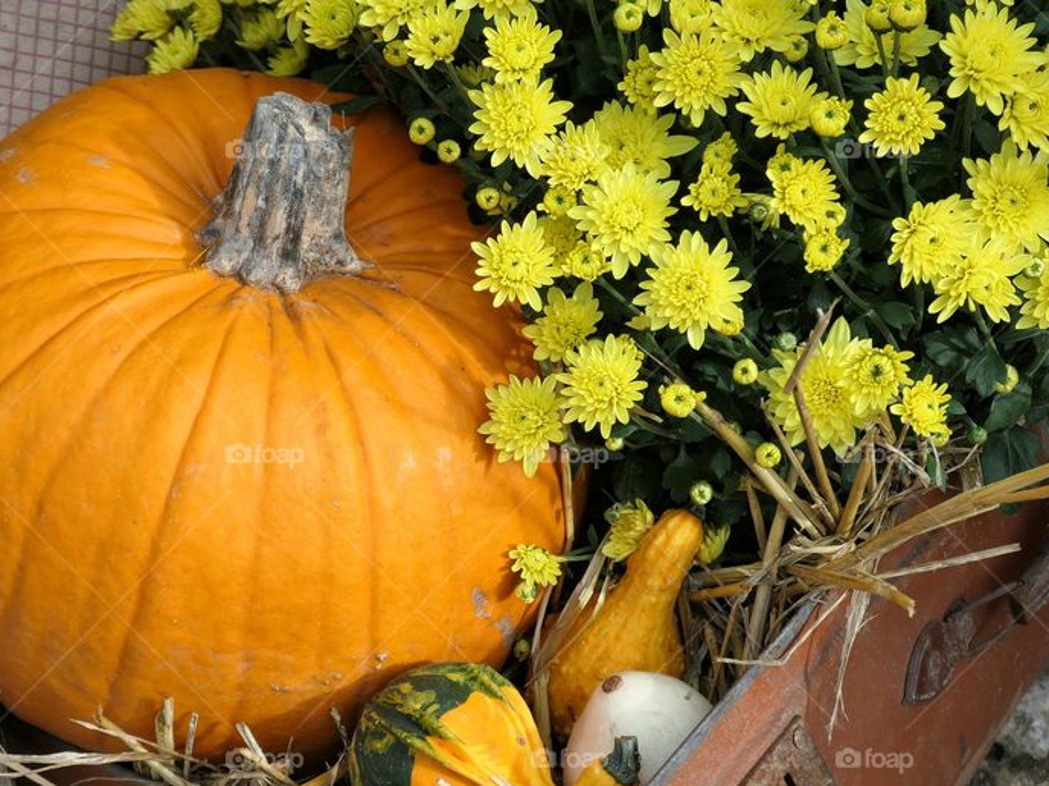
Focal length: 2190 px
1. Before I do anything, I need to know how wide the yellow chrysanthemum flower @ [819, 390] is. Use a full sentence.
To fit around the yellow chrysanthemum flower @ [819, 390], the fingers should spread 5.4 cm.
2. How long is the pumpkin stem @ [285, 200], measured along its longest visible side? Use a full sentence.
Judging from the image, the pumpkin stem @ [285, 200] is about 8.5 cm long.
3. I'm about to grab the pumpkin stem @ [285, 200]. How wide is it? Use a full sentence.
The width of the pumpkin stem @ [285, 200] is 5.4 cm.
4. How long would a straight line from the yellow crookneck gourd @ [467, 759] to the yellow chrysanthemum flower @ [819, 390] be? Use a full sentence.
Going straight from the yellow crookneck gourd @ [467, 759] to the yellow chrysanthemum flower @ [819, 390] covers 21.9 cm.
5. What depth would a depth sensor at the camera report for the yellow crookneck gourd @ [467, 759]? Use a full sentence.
The camera is separated from the yellow crookneck gourd @ [467, 759] by 94.3 cm.
